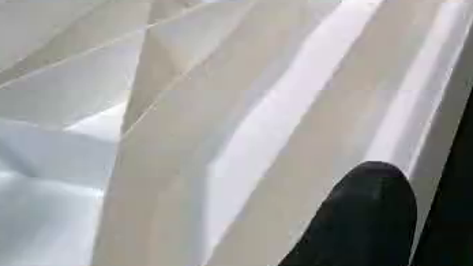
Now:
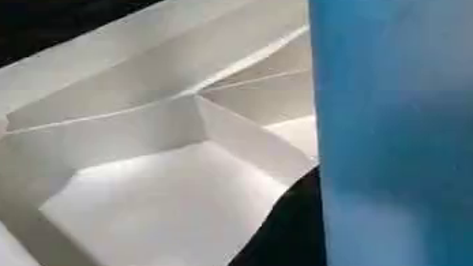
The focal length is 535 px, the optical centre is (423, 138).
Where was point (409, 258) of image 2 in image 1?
out of view
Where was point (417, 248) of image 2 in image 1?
out of view
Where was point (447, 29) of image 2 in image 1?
out of view
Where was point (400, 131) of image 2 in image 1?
out of view
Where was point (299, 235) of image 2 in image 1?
on the gripper
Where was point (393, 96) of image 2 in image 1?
out of view
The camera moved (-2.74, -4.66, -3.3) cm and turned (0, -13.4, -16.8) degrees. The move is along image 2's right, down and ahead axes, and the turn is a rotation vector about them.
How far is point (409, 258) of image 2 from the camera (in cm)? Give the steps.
In image 1: out of view, so can't triangulate
Depth by eye ≈ 6.1 cm
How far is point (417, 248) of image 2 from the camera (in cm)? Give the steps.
In image 1: out of view, so can't triangulate
Depth by eye ≈ 6.0 cm
